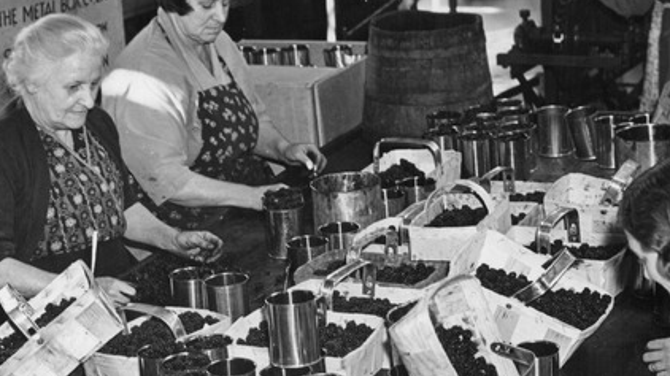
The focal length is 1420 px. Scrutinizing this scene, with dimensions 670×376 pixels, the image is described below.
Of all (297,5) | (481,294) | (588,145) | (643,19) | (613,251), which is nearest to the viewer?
(481,294)

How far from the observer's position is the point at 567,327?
2847 mm

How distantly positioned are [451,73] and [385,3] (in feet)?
13.4

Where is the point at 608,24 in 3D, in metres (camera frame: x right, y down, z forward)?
(1.25, -0.74, 6.47)

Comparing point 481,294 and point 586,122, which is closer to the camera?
point 481,294

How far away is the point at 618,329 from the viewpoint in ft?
10.2

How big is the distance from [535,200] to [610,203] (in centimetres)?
28

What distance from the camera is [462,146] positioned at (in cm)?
423

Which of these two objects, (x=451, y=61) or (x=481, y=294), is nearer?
(x=481, y=294)

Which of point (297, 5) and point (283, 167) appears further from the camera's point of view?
point (297, 5)

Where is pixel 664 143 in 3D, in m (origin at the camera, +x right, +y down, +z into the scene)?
(0.95, -0.13, 4.11)

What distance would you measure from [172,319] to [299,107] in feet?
7.54

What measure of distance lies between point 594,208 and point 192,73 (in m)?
1.36

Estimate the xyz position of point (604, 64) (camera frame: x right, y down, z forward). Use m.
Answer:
(1.20, -0.55, 6.36)

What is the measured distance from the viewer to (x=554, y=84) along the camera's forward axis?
6.95 metres

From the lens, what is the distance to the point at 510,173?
3795 mm

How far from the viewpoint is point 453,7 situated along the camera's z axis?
835cm

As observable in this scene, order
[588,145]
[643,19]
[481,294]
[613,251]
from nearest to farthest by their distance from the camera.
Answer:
[481,294] < [613,251] < [588,145] < [643,19]

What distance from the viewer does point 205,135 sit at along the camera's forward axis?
14.0 ft

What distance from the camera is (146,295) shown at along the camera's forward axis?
3.31 meters

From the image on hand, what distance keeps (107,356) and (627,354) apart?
108 cm

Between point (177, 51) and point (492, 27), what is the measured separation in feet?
19.4

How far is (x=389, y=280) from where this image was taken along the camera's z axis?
3134mm
